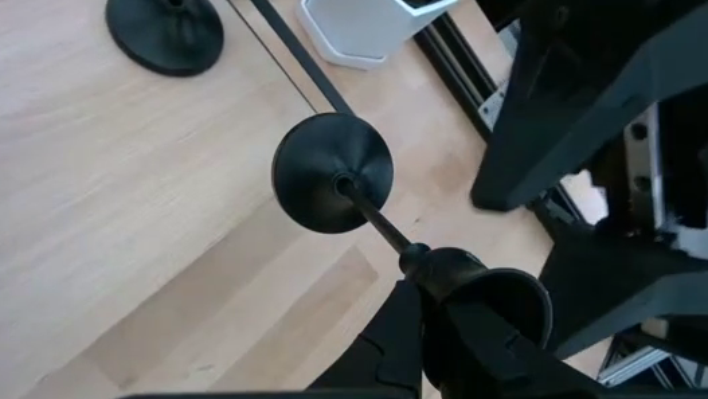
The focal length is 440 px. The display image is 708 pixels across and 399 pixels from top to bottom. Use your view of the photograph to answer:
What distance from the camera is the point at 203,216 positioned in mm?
274

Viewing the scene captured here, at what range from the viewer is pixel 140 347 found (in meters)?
0.366

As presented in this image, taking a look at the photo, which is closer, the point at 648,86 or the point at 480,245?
the point at 648,86

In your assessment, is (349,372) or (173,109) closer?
(349,372)

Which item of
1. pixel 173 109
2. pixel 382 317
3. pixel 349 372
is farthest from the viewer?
pixel 173 109

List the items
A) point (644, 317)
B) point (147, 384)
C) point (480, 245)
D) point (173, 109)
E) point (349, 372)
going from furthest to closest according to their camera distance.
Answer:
point (480, 245), point (147, 384), point (173, 109), point (644, 317), point (349, 372)

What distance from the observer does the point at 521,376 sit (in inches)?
2.28

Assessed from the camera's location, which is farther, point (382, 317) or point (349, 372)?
point (382, 317)

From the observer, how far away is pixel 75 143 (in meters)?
0.251

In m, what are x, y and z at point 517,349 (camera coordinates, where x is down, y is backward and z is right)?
(0.024, -0.066, 0.026)

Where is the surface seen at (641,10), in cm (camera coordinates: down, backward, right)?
(-5.1, -11.4, 7.7)

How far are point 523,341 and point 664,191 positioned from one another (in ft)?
0.398

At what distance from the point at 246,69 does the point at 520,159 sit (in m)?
0.255

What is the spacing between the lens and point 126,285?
244mm

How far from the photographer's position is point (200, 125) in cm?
28.9

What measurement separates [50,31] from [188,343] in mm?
256

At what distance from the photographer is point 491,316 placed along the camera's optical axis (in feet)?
0.264

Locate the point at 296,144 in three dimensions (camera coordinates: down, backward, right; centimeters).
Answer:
(-2.3, -18.5, -2.4)

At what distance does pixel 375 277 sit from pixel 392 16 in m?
0.281

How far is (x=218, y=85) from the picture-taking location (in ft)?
0.993

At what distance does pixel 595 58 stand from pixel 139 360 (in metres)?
0.386

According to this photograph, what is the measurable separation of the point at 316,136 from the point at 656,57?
0.123 m

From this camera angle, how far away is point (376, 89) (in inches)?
22.58
